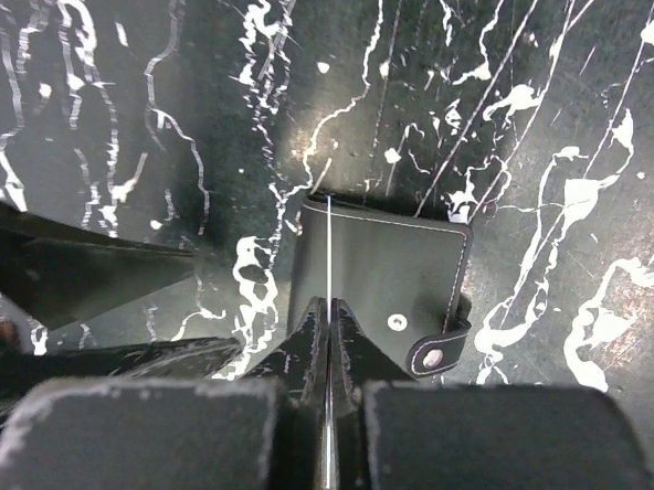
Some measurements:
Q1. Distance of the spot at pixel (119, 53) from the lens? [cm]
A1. 21.4 cm

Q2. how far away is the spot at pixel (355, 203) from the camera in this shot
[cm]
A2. 20.5 cm

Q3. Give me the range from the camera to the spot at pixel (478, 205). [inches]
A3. 7.4 in

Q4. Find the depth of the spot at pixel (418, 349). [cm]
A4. 18.6 cm

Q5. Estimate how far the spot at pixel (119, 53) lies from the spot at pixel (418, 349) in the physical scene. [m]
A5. 0.200 m

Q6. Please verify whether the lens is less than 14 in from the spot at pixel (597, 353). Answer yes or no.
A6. Yes

